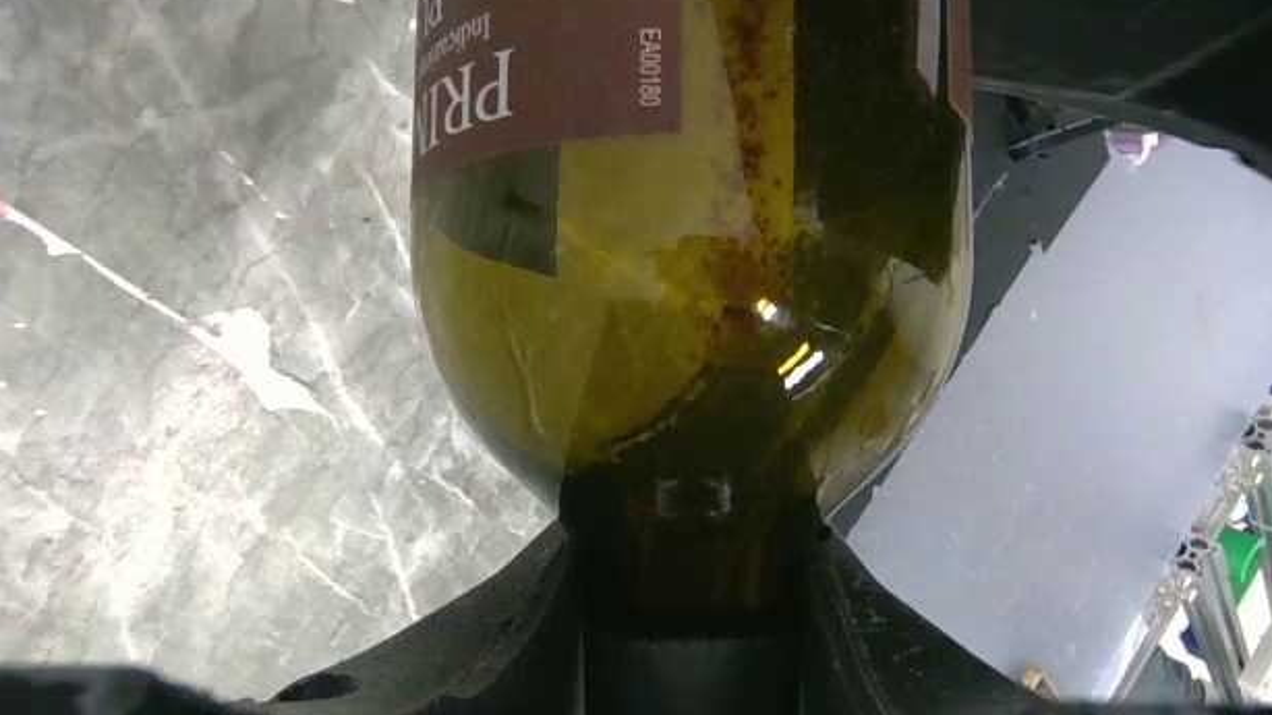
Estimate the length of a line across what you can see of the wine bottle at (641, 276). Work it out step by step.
Real span ≈ 7.2 cm
Edges: (415, 276), (968, 276)
Span in the image = 968 - 415 = 553 px
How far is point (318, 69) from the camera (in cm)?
21.3
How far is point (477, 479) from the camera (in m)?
0.275
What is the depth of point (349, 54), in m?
0.216
